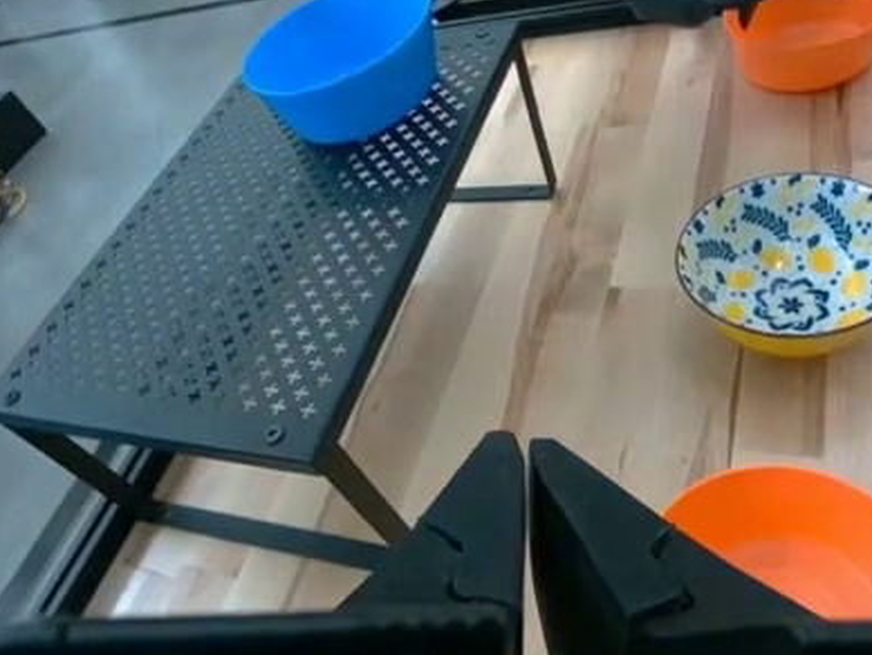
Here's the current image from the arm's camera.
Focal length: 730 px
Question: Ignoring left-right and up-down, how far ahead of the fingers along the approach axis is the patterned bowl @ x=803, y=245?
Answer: 32.2 centimeters

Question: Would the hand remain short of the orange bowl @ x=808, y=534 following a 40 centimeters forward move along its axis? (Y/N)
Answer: N

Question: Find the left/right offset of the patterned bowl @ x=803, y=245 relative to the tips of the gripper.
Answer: right 18.8 centimeters

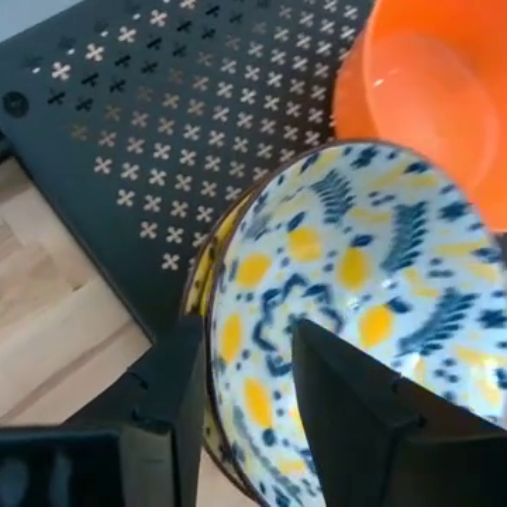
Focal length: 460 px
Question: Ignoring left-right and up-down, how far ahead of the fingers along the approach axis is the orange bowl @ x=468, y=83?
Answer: 14.9 centimeters

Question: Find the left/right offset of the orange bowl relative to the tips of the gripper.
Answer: right 11.8 centimeters

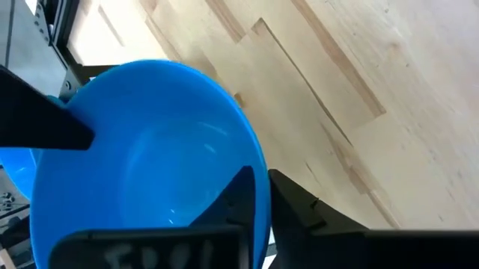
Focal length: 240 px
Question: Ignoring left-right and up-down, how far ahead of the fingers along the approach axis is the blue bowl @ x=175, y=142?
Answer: 3.8 centimeters

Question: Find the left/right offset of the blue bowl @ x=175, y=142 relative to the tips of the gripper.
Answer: left 5.0 centimeters

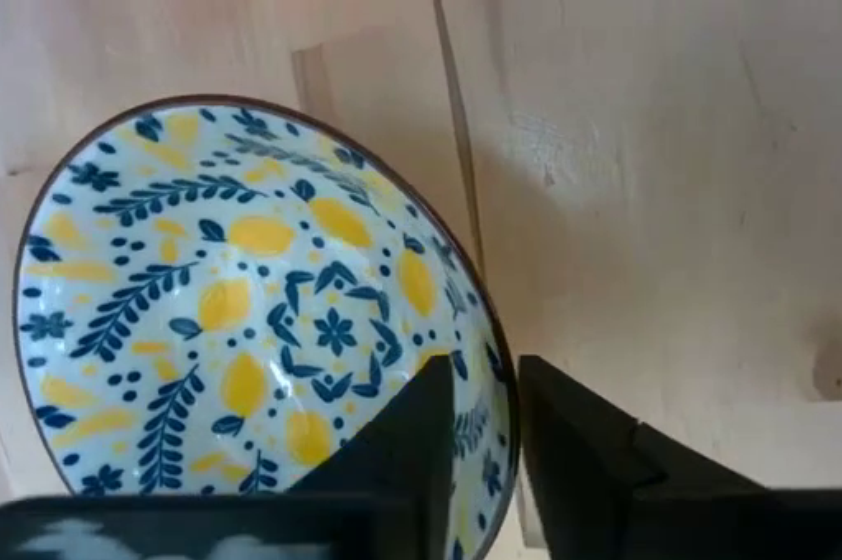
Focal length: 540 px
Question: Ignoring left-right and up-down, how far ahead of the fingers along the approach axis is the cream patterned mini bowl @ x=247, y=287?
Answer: 4.7 centimeters

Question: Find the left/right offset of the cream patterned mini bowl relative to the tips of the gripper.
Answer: left 6.7 centimeters

